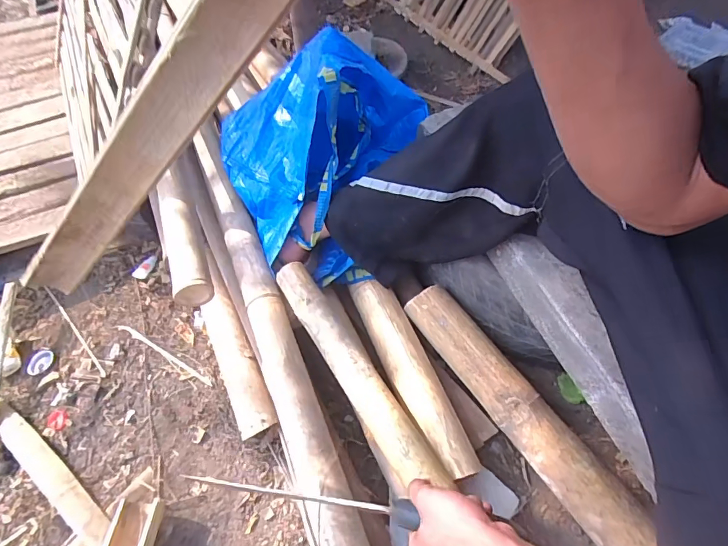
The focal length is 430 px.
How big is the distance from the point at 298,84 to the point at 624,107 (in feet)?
2.147

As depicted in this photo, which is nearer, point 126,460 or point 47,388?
point 126,460

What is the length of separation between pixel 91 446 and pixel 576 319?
0.793m

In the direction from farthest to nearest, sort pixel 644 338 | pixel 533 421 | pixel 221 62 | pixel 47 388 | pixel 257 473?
pixel 47 388 > pixel 257 473 > pixel 533 421 > pixel 644 338 > pixel 221 62

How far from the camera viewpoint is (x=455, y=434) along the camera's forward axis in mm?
616

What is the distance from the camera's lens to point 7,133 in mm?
1103

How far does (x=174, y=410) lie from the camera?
0.769 m

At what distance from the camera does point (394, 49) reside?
1.333m

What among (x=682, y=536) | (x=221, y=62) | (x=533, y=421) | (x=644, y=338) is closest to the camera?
(x=221, y=62)

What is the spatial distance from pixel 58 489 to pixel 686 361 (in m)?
0.857

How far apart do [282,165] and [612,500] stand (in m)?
0.717

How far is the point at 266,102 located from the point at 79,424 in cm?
67.3

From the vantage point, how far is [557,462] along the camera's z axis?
60.3 cm

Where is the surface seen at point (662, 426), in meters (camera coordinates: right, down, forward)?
(0.258, 0.133, 0.373)

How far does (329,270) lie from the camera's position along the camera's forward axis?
77.6cm

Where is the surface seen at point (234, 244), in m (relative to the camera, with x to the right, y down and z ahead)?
(-0.231, -0.052, 0.773)

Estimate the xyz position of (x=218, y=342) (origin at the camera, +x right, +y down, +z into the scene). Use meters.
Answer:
(-0.267, 0.127, 0.792)

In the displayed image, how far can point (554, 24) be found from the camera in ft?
0.732

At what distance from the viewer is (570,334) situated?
0.531 m

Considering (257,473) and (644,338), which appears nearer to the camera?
(644,338)

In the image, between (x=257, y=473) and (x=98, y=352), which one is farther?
(x=98, y=352)

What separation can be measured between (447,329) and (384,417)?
7.13 inches

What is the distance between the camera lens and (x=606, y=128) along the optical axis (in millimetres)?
273
